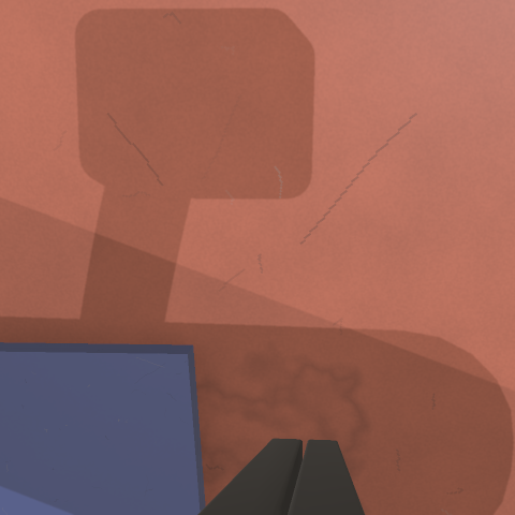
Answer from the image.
**Question:** does the tool need to go right to center on the tile
1: Yes
2: No
**Answer:** 2

**Question:** lateral delta fingertips to the spot at pixel [350, 382]
**Answer:** 0.5 centimeters right

**Question:** need to line the fingers up with the spot at pixel [196, 344], which way, left or right?
1: right
2: left
**Answer:** 2

**Question:** How far does the hand have to reach forward to get level with the tile?
1: 1.8 centimeters
2: 3.4 centimeters
3: 6.3 centimeters
4: 11.7 centimeters
**Answer:** 3

